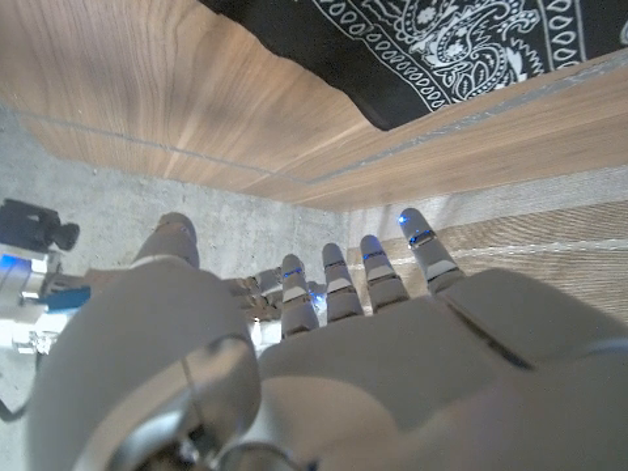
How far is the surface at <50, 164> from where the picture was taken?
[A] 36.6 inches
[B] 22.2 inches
[B] 22.2 inches
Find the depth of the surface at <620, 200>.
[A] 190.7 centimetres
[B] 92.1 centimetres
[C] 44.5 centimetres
[C] 44.5 centimetres
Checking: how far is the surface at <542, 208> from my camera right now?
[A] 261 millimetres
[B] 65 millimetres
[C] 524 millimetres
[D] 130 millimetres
[C] 524 millimetres
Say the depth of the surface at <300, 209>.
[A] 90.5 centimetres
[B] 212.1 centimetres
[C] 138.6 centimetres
[A] 90.5 centimetres
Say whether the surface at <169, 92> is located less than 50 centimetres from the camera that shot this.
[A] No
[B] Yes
[B] Yes
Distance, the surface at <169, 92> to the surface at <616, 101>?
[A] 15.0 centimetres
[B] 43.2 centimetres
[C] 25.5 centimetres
[B] 43.2 centimetres
